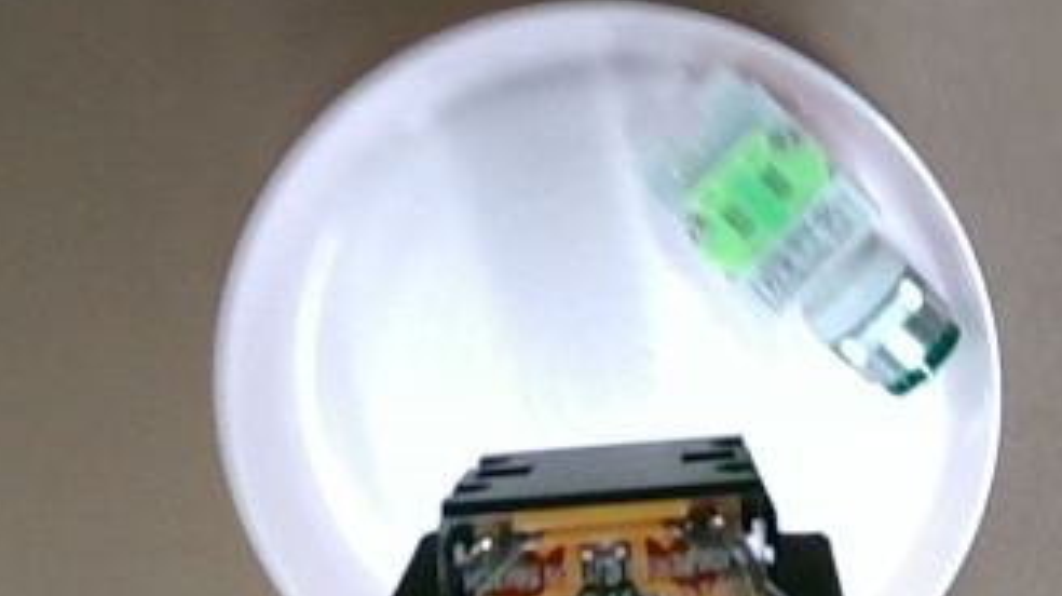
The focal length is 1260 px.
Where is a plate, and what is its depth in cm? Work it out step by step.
Location: (464, 283)
Endpoints: (221, 330), (991, 325)
Span in the image = √((991 − 221)² + (330 − 325)²) = 770 px
Actual span ≈ 18.2 cm
Depth = focal length × actual span / span in the image = 1260 × 18.2 / 770 = 29.8 cm
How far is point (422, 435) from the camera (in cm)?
30.9
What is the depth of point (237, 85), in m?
0.307
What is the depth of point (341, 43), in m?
0.305
